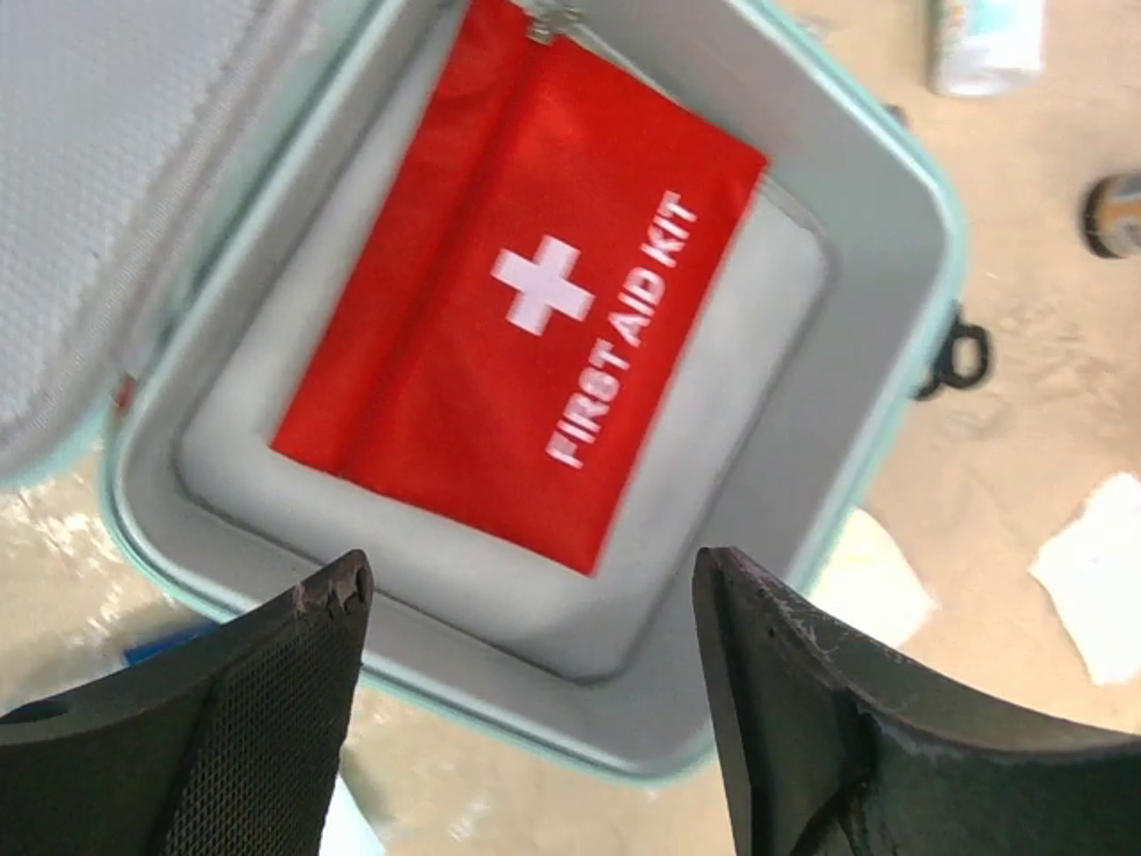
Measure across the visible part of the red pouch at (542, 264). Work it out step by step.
Real span: about 18.3 cm
Endpoints: (431, 510), (628, 75)
Span in pixels = sqrt((628 - 431)^2 + (510 - 75)^2) = 478 px
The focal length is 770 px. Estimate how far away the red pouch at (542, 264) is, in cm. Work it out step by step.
Depth = focal length * real span / span in pixels = 770 * 18.3 / 478 = 29.5 cm
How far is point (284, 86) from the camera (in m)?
0.201
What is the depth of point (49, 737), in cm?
6.2
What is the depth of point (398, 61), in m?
0.282
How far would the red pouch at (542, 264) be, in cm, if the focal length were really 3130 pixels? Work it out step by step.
Depth = focal length * real span / span in pixels = 3130 * 18.3 / 478 = 119.8 cm
